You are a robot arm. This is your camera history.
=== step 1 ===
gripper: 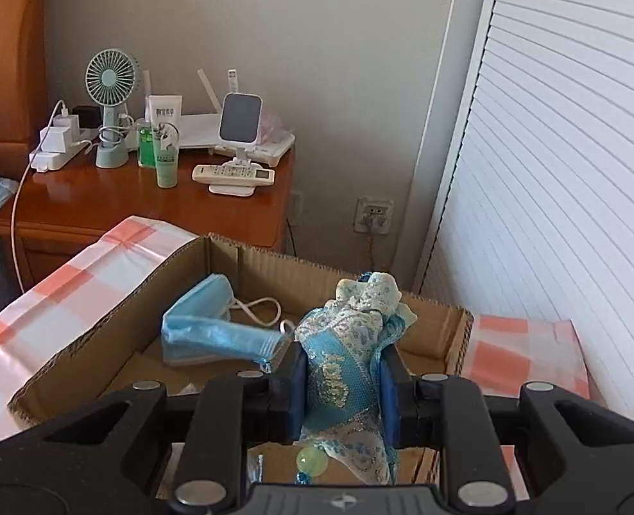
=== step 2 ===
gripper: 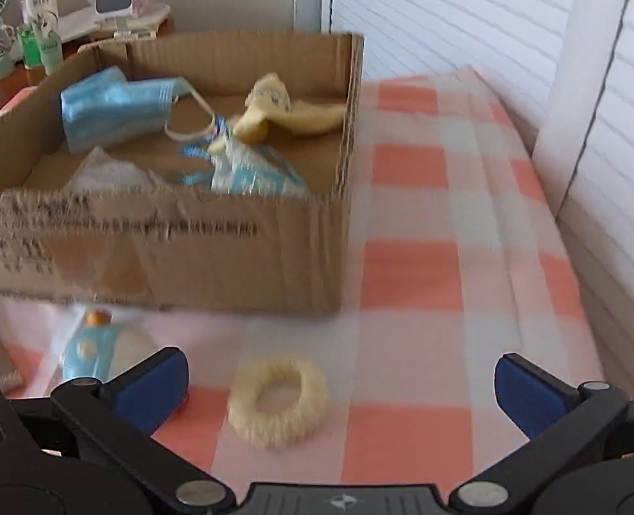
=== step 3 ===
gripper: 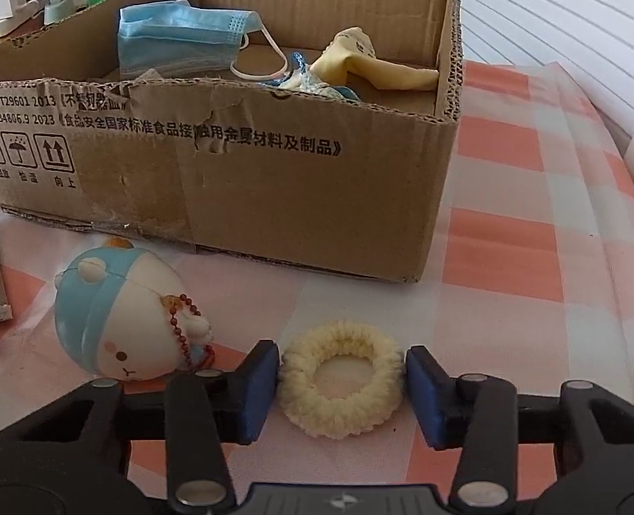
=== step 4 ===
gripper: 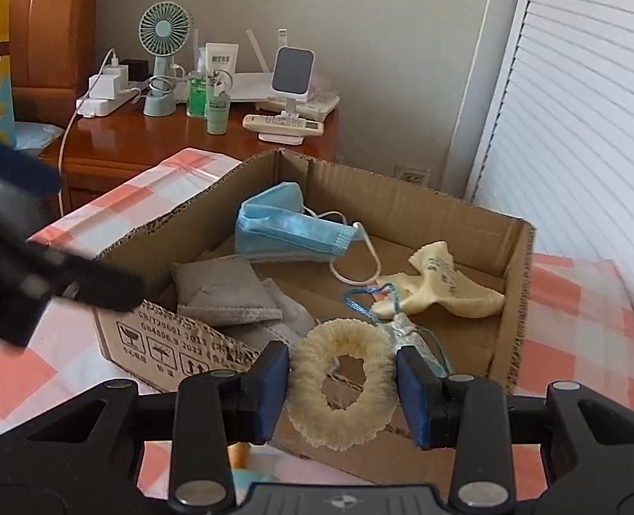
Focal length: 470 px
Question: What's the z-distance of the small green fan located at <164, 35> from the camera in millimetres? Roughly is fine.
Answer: Somewhere near 768 mm.

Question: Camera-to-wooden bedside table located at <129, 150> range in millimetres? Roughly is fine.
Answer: Approximately 703 mm.

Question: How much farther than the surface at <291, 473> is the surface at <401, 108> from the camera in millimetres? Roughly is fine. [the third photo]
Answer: Looks like 147 mm.

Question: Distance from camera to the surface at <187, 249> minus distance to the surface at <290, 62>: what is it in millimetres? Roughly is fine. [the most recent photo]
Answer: Around -388 mm, I think.

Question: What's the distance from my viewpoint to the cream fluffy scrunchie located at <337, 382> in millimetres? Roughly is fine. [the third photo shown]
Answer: About 160 mm.

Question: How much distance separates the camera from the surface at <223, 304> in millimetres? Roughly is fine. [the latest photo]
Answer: 306 mm from the camera.

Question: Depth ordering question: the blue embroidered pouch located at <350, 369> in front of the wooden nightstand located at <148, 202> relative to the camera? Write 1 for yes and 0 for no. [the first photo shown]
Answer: 1

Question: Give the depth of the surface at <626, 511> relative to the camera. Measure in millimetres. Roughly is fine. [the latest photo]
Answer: About 44 mm from the camera.

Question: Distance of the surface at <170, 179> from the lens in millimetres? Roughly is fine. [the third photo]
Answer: Approximately 180 mm.

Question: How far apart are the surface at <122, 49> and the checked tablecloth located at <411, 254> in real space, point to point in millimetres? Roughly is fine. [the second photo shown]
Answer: Straight line: 321 mm.

